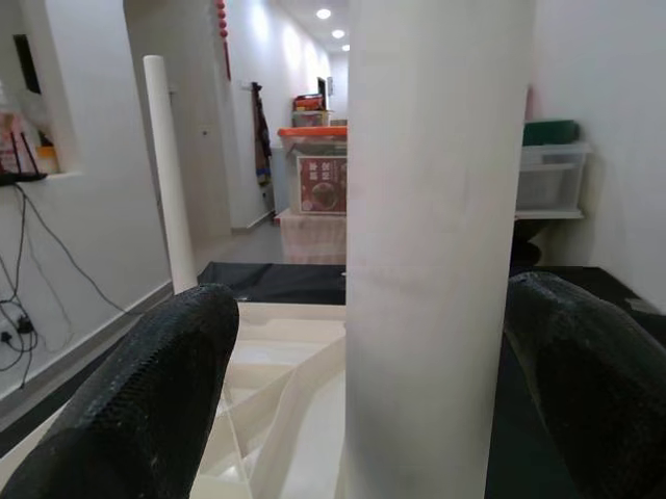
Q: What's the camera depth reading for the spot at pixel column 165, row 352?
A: ~0.068 m
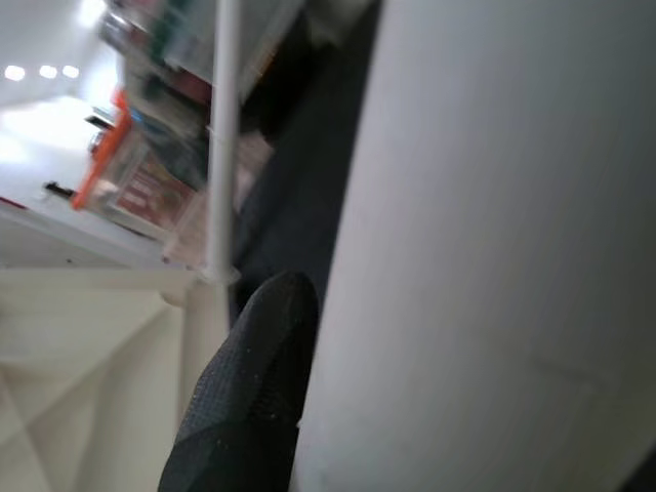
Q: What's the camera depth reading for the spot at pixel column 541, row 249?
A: ~0.073 m
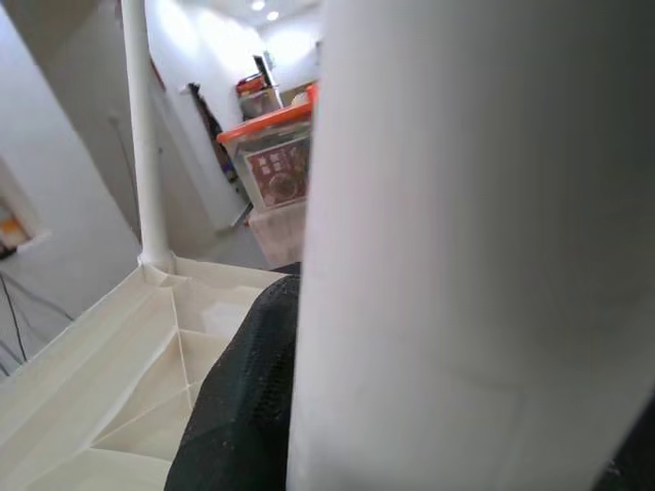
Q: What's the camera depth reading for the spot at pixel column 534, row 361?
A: ~0.061 m
